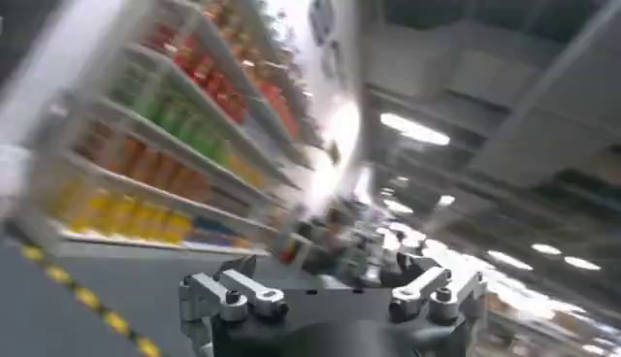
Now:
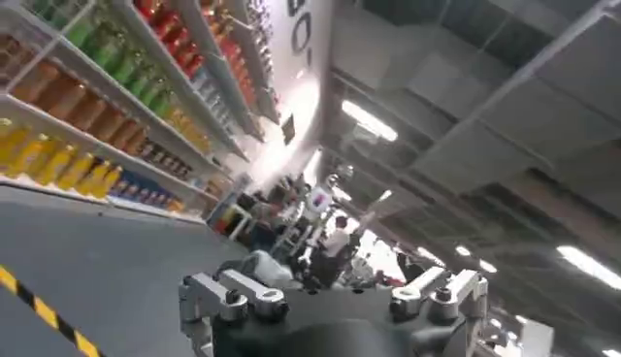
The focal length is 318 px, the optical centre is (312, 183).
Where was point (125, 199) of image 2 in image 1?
[198, 242]
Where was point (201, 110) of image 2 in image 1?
[251, 150]
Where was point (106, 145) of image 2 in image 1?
[177, 196]
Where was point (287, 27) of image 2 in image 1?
[318, 57]
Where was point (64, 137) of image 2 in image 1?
[143, 195]
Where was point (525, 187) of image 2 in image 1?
[607, 168]
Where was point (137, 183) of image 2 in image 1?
[206, 226]
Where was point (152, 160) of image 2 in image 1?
[216, 203]
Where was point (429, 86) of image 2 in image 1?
[470, 83]
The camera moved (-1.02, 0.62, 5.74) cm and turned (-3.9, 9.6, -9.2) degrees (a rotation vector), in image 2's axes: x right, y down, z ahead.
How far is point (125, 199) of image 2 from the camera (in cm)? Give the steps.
In image 1: (198, 242)
Lens distortion: small
Without the rotation = (198, 242) rotated by (3.9, -9.6, 9.2) degrees = (128, 199)
Disparity in x = 128 - 125 = 3 px, too small to triangulate
Depth ~ 224.3 cm
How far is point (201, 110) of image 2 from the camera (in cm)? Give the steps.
In image 1: (251, 150)
Lens distortion: small
Without the rotation = (251, 150) rotated by (3.9, -9.6, 9.2) degrees = (201, 112)
Disparity in y = 112 - 110 = 2 px, too small to triangulate
Depth ~ 244.5 cm
